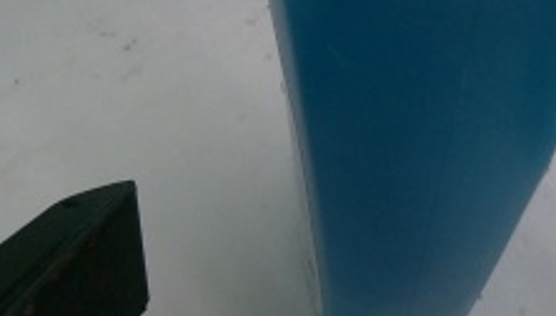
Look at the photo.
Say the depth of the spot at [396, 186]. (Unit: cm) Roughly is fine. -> 7 centimetres.
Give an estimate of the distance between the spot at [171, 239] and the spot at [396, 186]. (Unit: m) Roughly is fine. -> 0.13 metres.
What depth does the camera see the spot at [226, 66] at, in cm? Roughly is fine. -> 23 centimetres.
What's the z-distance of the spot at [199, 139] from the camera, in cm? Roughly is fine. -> 21 centimetres.
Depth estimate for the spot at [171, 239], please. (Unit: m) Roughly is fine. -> 0.19 metres.
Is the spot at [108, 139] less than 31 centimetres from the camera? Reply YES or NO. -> YES.
